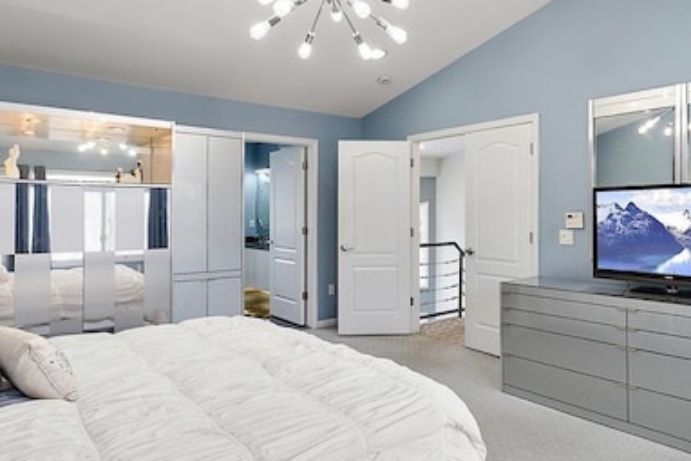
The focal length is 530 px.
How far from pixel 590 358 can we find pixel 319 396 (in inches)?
82.4

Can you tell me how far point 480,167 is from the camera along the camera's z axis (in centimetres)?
476

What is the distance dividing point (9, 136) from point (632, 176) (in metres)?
4.48

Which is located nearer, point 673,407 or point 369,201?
point 673,407

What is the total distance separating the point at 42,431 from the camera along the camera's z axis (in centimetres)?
163

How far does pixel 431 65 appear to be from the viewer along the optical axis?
506 cm

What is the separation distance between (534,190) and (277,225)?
10.6ft

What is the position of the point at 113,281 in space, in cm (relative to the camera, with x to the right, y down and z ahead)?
(-181, 40, 446)

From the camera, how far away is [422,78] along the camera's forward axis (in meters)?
5.31

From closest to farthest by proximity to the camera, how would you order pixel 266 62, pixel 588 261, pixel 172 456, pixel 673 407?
1. pixel 172 456
2. pixel 673 407
3. pixel 588 261
4. pixel 266 62

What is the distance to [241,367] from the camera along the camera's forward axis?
2.22 m

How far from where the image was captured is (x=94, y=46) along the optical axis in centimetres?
420

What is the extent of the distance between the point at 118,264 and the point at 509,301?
3076mm

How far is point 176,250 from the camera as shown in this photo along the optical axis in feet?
15.6

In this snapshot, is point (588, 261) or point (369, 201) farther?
point (369, 201)

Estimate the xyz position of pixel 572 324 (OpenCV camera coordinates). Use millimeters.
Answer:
(1479, 608, 3297)

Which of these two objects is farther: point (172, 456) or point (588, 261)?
point (588, 261)

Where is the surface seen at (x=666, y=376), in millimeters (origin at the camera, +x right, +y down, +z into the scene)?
(1816, 826, 2818)

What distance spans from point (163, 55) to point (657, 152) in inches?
151

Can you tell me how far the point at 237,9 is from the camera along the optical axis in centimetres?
391

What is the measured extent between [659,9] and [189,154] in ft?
12.6

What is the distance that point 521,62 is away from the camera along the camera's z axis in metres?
4.34

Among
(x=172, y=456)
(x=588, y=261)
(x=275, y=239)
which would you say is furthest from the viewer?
(x=275, y=239)
